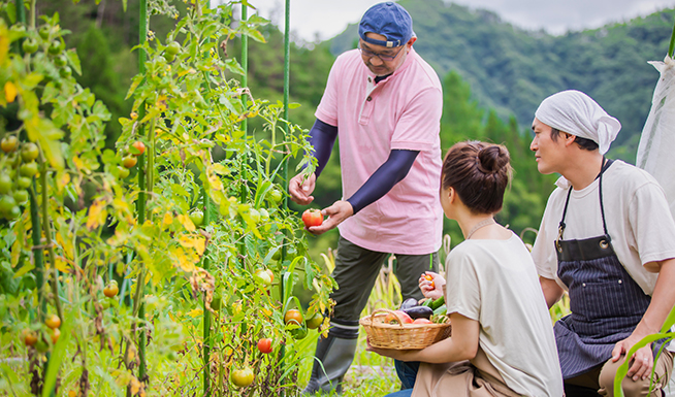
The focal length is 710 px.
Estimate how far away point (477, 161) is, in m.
2.102
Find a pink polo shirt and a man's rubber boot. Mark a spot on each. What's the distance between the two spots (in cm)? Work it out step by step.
Pink polo shirt: at (373, 146), depth ~ 269.5 cm
Man's rubber boot: at (332, 360), depth ~ 279.0 cm
Difference across the image ~ 84.4 cm
Depth difference = 279.0 - 269.5 = 9.5 cm
Total distance = sqrt(difference across the image**2 + depth difference**2) = sqrt(84.4**2 + 9.5**2) = 84.9 cm
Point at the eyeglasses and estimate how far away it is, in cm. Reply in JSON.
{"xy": [379, 55], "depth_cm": 251.7}
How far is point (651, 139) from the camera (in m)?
2.587
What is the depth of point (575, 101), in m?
2.284
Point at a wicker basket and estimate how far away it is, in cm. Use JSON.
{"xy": [402, 332], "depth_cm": 205.8}
